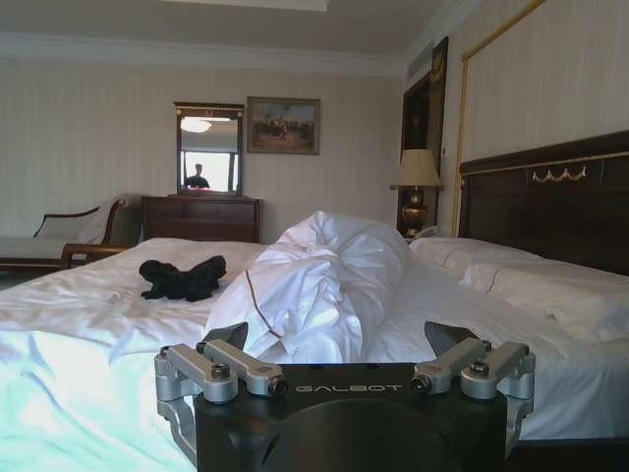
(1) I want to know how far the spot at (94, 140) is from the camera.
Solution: 4161 millimetres, roughly.
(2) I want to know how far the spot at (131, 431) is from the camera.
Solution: 764 millimetres, roughly.
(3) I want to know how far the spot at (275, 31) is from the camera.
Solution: 3742 millimetres, roughly.
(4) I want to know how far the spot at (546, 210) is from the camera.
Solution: 1854 millimetres, roughly.
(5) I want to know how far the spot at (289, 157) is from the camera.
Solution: 4351 millimetres, roughly.
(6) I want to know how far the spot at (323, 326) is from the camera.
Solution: 786 millimetres, roughly.
